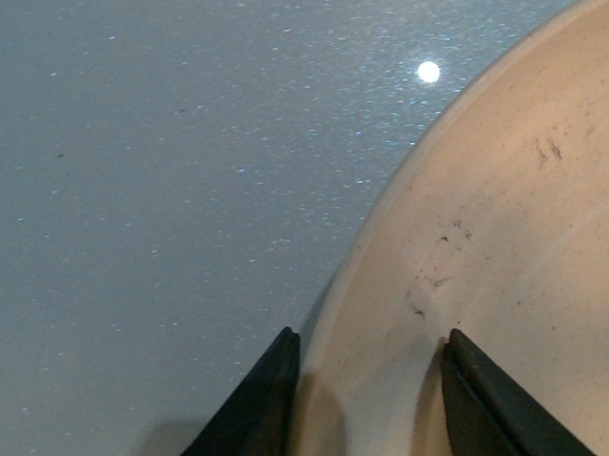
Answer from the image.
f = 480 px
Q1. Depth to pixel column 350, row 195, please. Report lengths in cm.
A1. The depth is 11.6 cm.

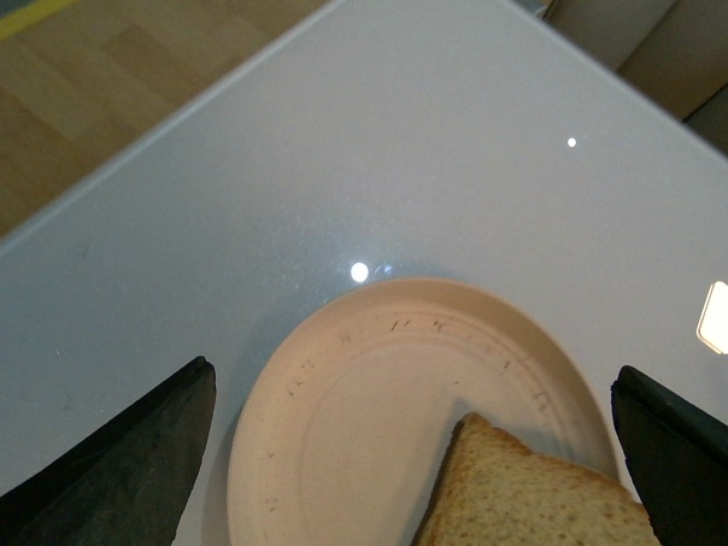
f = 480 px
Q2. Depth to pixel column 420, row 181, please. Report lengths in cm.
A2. The depth is 37.3 cm.

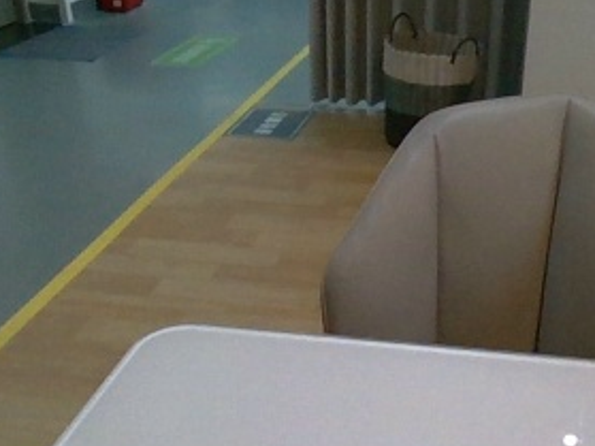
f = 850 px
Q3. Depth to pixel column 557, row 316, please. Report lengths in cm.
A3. The depth is 92.9 cm.

